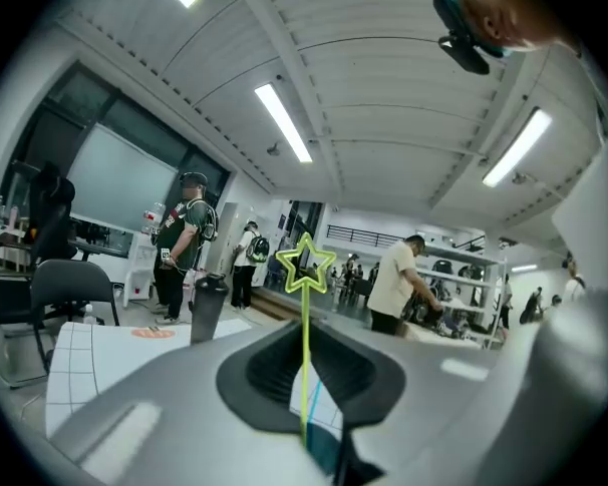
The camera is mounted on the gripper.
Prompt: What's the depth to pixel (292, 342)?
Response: Somewhere near 0.3 feet.

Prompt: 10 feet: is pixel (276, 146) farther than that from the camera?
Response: No

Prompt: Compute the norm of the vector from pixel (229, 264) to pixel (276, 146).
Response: I'd say 7.4 feet.

